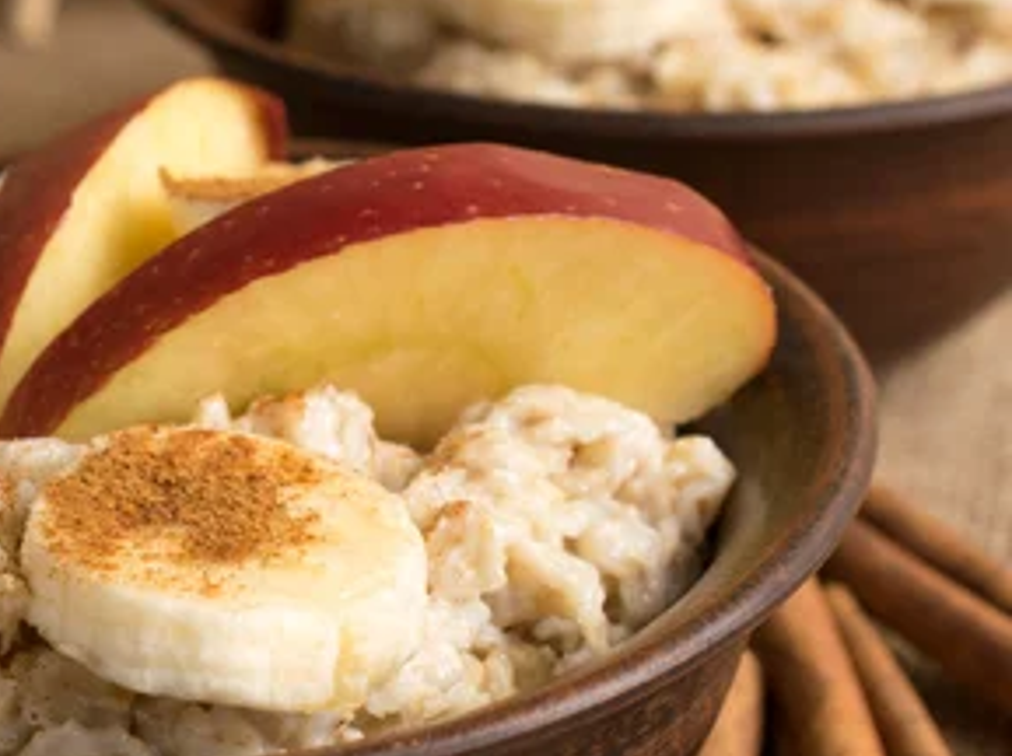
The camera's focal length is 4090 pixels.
the apple slice at column 421, row 299 actual length ... 0.064 m
the apple slice at column 421, row 299 breadth ... 0.026 m
longest extent of the banana slice at column 225, row 572 ... 0.032 m
the banana slice at column 225, row 572 range from camera ... 0.327 m
depth at the apple slice at column 421, row 299 ... 0.363 m
